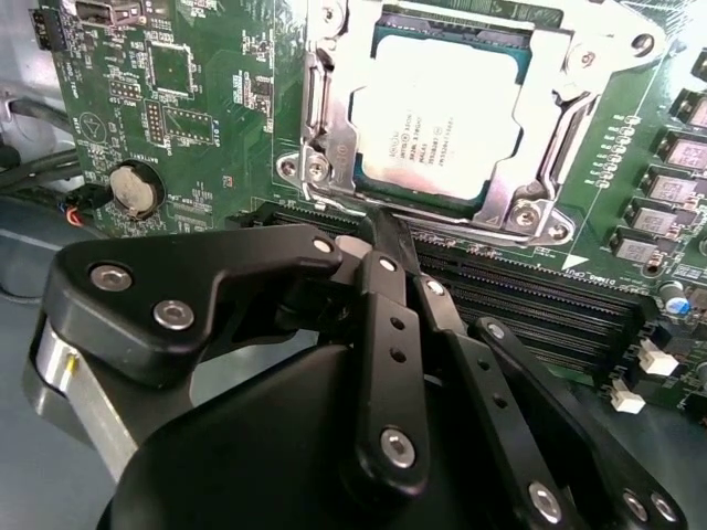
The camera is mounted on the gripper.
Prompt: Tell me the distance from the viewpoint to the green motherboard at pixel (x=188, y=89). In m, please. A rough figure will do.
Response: Roughly 0.15 metres.

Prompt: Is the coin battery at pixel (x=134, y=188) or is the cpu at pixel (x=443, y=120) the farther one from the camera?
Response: I think the coin battery.

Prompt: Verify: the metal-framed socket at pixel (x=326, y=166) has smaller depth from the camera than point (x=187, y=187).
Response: Yes

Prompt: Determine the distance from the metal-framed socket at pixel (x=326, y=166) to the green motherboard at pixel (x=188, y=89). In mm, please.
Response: Somewhere around 58 millimetres.

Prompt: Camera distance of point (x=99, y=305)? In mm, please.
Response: It's about 68 millimetres away.

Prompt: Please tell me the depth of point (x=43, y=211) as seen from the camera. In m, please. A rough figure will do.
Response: About 0.23 metres from the camera.

